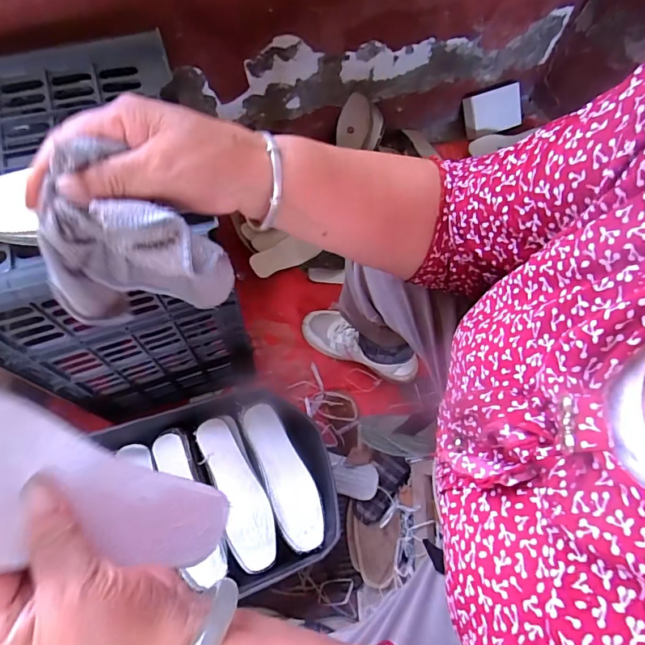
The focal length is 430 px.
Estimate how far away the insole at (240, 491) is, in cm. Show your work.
Edge pixels: (215, 418), (262, 572)
True span ≈ 24.3 cm
Span in pixels = √((262 - 215)² + (572 - 418)²) = 161 px
Distance from the camera = focal length × true span / span in pixels = 430 × 24.3 / 161 = 64.9 cm
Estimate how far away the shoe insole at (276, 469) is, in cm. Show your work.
Edge pixels: (258, 402), (313, 550)
True span ≈ 23.9 cm
Span in pixels = √((313 - 258)² + (550 - 402)²) = 158 px
Distance from the camera = focal length × true span / span in pixels = 430 × 23.9 / 158 = 65.0 cm
